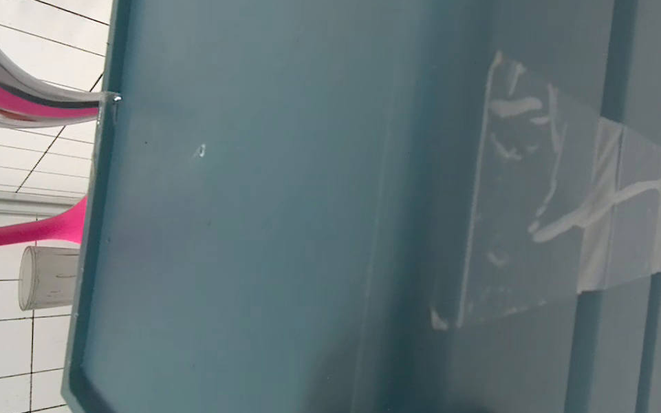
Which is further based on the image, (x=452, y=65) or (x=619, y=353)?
(x=619, y=353)

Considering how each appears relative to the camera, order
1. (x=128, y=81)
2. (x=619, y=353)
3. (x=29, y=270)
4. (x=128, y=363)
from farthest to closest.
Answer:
(x=29, y=270) → (x=128, y=81) → (x=128, y=363) → (x=619, y=353)

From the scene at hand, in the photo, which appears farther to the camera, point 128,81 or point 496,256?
point 128,81

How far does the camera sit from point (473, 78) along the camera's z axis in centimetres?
7.8

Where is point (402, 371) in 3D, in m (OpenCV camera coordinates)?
(0.013, 0.026, 0.080)

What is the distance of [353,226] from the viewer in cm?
9.7

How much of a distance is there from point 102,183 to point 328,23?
146mm

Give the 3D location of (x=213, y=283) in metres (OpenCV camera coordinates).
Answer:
(-0.032, 0.020, 0.139)

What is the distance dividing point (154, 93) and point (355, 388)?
0.138m

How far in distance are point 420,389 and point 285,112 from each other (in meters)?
0.069

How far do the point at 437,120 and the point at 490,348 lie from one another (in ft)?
0.144

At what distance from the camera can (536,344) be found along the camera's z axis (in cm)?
10.2

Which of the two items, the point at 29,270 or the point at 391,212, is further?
the point at 29,270

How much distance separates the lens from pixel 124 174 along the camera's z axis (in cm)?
19.9

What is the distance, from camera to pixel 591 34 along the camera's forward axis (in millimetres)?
106

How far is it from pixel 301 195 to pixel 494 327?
5.1cm

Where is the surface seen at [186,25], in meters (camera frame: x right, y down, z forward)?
(-0.048, -0.059, 0.168)

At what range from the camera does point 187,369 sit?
0.147 meters

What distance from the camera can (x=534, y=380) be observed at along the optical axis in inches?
4.08

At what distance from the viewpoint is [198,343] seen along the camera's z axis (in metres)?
0.143

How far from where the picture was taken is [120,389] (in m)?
0.184

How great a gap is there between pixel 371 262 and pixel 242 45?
0.081m

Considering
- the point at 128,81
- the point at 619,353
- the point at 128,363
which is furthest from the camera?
the point at 128,81
